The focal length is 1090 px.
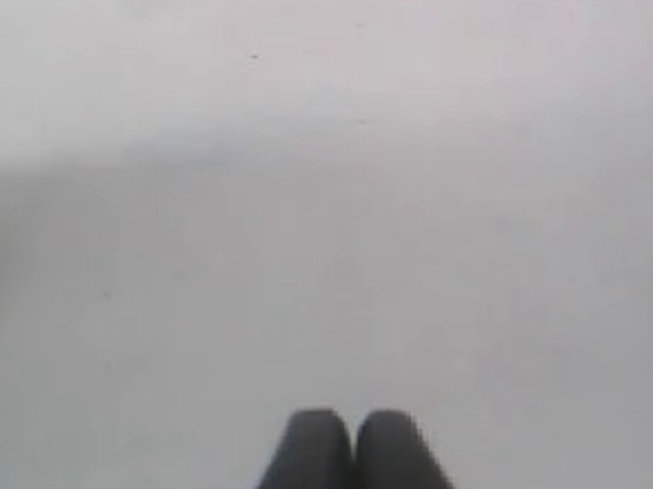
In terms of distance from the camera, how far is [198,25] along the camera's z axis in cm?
57.7

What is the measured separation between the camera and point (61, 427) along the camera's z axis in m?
0.346

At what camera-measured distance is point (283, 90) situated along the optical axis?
1.695 ft

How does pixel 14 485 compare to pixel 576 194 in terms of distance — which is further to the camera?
pixel 576 194

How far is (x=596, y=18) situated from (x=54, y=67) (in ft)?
0.909

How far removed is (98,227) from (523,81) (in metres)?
0.210

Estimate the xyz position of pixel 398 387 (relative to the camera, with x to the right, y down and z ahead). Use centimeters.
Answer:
(2.3, 4.6, 35.3)

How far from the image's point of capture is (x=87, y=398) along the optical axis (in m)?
0.356

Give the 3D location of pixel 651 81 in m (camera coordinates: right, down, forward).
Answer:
(0.151, -0.076, 0.505)

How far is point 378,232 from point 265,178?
6.2cm

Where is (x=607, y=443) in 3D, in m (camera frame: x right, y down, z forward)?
(0.084, 0.059, 0.331)

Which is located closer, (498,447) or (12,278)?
(498,447)

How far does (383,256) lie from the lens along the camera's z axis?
0.409m

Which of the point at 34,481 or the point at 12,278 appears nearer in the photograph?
the point at 34,481

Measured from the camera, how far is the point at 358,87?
0.515 meters

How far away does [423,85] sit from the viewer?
0.514m

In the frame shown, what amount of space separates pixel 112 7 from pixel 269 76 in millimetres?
126

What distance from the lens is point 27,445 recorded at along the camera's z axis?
341mm

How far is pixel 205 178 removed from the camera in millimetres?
458

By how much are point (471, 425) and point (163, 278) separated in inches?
5.16
